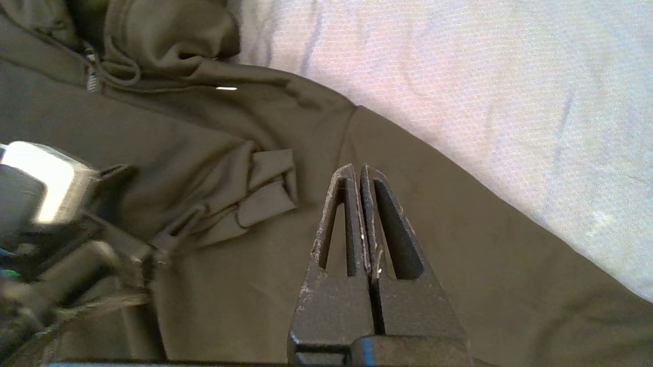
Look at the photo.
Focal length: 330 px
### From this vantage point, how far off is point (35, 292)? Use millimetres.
230 mm

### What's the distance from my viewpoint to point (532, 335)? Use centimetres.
34 cm

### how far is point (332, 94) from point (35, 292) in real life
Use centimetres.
31 cm

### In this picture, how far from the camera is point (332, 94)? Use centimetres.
36 cm

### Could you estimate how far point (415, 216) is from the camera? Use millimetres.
351 mm

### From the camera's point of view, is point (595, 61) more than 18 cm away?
yes

